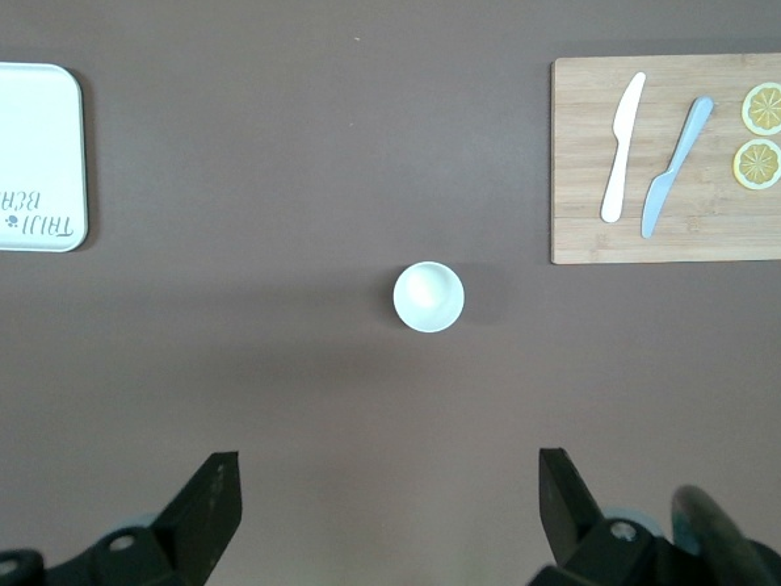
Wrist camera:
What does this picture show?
A grey surface seen from above holds a small round white container, part of a pale tray, and a wooden board with two knives and lemon slices, with dark gripper parts at the bottom edge.
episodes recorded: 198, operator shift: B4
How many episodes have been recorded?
198 episodes have been recorded.
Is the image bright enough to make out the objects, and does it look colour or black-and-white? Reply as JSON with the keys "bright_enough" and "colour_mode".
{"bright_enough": true, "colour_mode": "colour"}
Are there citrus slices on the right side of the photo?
Yes, there are.
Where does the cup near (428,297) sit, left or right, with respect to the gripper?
right
